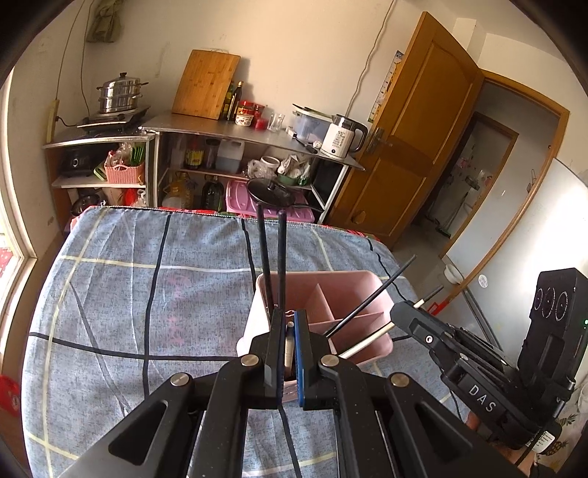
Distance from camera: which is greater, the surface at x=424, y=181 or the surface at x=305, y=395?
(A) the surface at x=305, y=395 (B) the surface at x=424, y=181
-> B
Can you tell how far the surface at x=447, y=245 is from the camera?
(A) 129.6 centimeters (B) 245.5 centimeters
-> B
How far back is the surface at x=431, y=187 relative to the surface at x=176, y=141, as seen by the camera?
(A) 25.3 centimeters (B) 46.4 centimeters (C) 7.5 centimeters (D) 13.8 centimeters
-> B
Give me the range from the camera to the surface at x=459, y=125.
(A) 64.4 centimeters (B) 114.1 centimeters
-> B
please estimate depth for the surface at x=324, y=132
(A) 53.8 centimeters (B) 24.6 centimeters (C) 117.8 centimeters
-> C
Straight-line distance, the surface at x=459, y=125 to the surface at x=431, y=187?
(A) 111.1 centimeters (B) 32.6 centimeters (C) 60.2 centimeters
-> C
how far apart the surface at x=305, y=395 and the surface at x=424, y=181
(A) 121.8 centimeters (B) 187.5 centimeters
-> B
